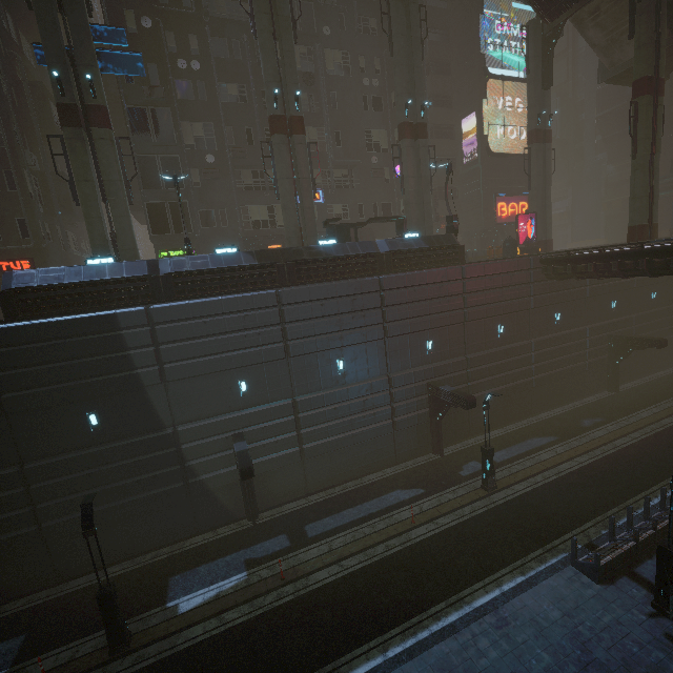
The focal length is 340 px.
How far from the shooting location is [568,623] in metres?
11.3

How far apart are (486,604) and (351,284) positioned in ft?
49.0

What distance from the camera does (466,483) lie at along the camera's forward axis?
18.9 metres

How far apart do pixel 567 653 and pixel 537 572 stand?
9.50ft

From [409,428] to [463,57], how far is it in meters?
36.3

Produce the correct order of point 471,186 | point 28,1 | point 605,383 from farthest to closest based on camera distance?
point 471,186
point 605,383
point 28,1

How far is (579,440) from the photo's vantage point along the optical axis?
21.8 meters

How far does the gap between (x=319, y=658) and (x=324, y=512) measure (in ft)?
22.9

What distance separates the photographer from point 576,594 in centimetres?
1214

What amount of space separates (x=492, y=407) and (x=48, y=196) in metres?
35.8

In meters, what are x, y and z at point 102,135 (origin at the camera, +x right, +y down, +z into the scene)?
(-12.08, -10.40, 17.38)

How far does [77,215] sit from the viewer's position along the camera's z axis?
26.0m

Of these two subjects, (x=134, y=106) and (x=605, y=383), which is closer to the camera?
(x=134, y=106)

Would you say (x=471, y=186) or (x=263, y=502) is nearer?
(x=263, y=502)

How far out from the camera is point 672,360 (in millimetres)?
32094

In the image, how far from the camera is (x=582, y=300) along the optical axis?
2633 cm

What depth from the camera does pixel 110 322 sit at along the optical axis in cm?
1480

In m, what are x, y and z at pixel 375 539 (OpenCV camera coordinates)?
(1.84, 9.49, 15.69)

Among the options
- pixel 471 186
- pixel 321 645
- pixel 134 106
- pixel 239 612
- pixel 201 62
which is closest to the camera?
pixel 321 645

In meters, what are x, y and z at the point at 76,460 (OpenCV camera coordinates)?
(-11.55, 5.48, 14.94)

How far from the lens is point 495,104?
33000 millimetres

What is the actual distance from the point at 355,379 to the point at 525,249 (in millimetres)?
19461
